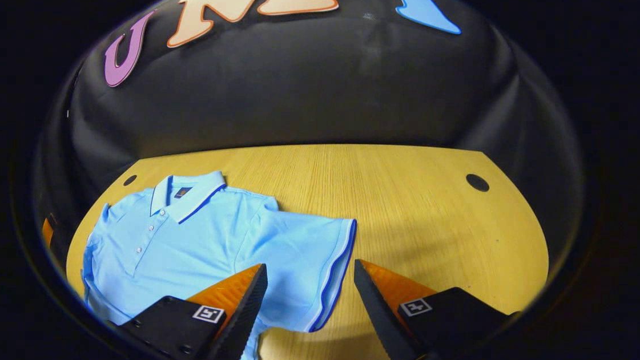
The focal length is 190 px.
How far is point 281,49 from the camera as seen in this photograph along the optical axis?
0.261m

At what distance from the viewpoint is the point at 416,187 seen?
0.922 ft

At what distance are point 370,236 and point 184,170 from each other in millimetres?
414

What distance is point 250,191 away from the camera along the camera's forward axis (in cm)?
27.6

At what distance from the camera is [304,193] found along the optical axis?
0.273 metres

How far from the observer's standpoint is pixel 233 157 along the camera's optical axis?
1.243 feet

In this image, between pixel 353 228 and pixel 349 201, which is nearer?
pixel 353 228

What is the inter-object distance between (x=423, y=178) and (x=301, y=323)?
0.317m

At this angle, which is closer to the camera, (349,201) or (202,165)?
(349,201)

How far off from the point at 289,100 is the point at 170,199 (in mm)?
325

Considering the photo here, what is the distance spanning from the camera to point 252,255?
180 mm

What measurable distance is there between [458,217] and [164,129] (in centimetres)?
68.0

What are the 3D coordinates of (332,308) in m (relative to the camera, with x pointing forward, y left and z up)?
(0.132, -0.014, -0.137)

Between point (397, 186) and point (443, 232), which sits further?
point (397, 186)

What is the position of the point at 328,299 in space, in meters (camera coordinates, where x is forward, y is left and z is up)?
(0.139, -0.010, -0.129)

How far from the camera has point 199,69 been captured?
0.842 feet

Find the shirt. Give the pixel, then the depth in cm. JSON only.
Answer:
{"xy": [183, 243], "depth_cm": 17.8}

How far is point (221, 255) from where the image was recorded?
176 millimetres

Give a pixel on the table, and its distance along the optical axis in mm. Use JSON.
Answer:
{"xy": [411, 215], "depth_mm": 230}
